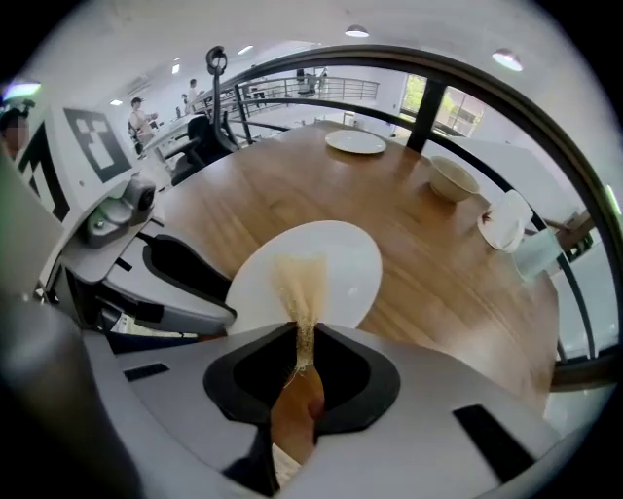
The distance between the lens and the thin yellowish sponge at [302, 287] is 4.6 inches.
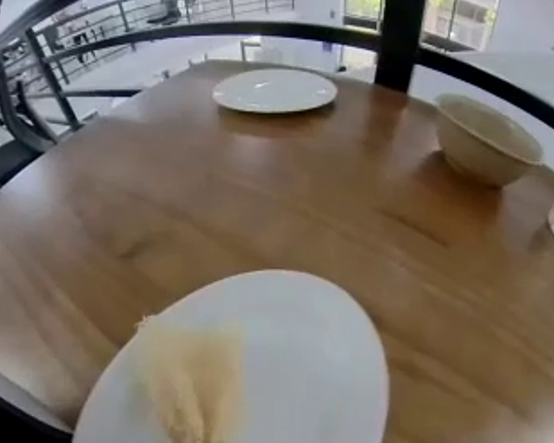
The distance between the lens and the white round plate at [300, 361] is 4.7 inches.
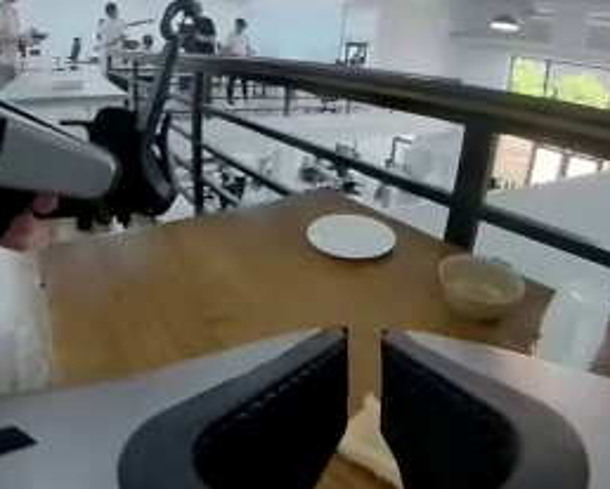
The distance between the lens and the spot at pixel [466, 298] is 16.5 inches.
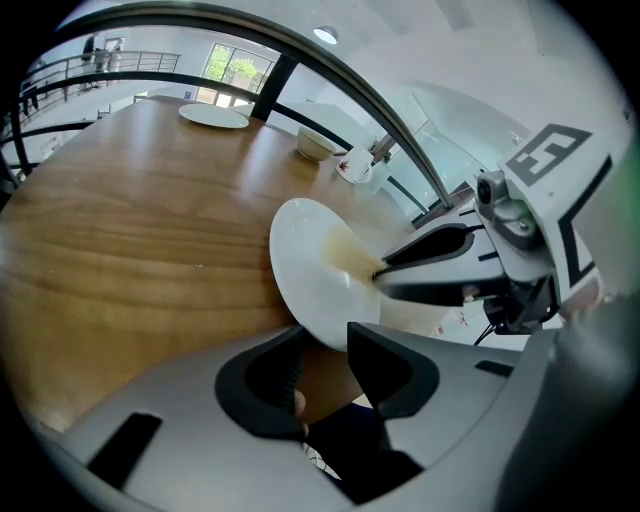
The distance between the lens and the plate at [299, 261] is 5.4 inches.
